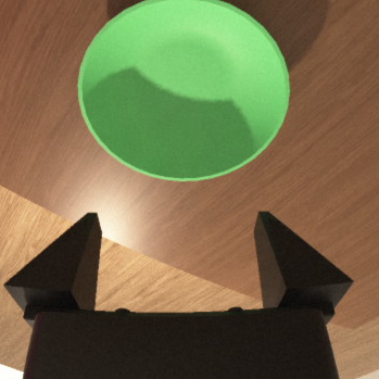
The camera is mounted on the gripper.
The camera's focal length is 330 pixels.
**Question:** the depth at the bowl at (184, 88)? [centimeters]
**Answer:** 24.3 cm, roughly.

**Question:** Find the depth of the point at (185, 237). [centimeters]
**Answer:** That's 37.4 cm.

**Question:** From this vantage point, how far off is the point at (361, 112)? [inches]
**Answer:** Approximately 10.1 in.

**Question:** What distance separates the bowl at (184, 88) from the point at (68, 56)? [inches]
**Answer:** My estimate is 3.6 in.

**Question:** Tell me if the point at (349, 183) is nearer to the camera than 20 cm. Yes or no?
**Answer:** no

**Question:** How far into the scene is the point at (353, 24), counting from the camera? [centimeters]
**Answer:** I'd say 20.4 cm.

